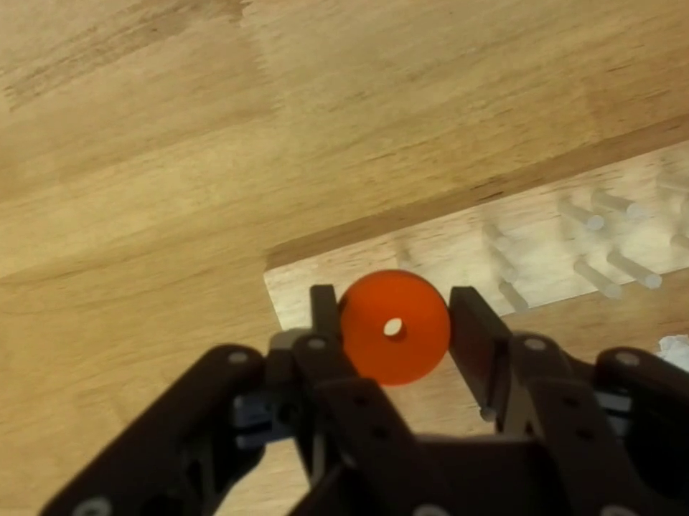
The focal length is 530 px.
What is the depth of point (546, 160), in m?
0.240
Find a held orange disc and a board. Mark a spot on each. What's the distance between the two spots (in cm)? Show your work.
Held orange disc: at (422, 330), depth ≈ 16.2 cm
Board: at (446, 247), depth ≈ 24.4 cm
Offset across the image ≈ 4.1 cm
Depth offset = 24.4 − 16.2 = 8.2 cm
Straight-line distance = √(offset across the image² + depth offset²) = √(4.1² + 8.2²) = 9.2 cm
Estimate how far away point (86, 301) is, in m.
0.290
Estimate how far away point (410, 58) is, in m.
0.238
